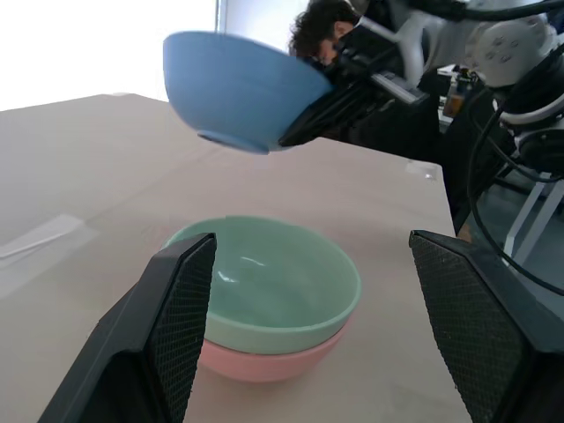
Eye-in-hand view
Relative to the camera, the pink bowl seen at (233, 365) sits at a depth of 200 millimeters.
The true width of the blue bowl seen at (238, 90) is 97 millimeters.
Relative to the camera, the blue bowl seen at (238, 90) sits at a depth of 223 millimeters.
